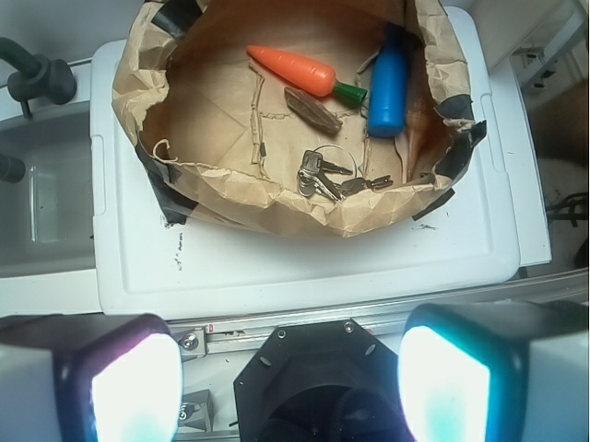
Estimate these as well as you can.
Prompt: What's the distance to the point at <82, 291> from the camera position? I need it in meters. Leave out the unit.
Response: 0.323

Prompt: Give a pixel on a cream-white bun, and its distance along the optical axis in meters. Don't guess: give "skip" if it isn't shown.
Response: skip

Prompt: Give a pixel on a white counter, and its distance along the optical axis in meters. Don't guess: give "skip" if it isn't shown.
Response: <277, 267>, 0.307 metres

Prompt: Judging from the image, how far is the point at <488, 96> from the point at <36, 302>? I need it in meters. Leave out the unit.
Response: 0.556

